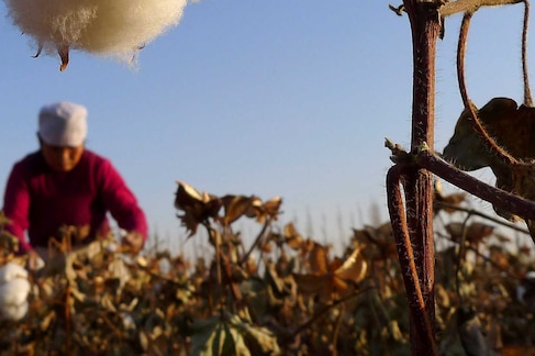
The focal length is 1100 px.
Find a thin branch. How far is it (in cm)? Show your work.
Position in the image: (409, 254)
Endpoints: (393, 166), (426, 342)
Span in pixels = √((426 − 393)² + (342 − 166)²) = 179 px
Real span ≈ 5.5 cm
Distance = focal length × real span / span in pixels = 1100 × 5.5 / 179 = 33.8 cm
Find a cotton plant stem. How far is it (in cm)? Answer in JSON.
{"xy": [420, 177], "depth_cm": 34.6}
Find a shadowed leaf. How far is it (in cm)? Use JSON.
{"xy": [533, 134], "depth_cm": 40.6}
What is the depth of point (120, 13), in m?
0.388
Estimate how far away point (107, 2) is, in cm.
38.2
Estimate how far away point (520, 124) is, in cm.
41.0
